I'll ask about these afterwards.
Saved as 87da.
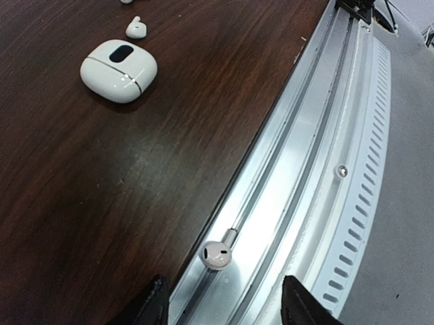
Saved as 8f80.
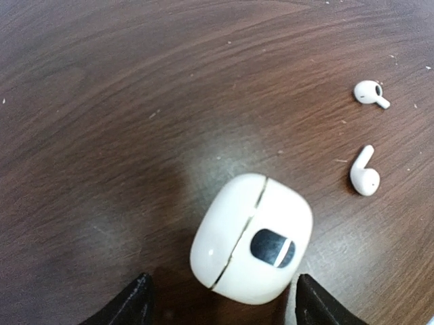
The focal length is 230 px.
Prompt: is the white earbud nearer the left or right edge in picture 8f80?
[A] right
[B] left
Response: A

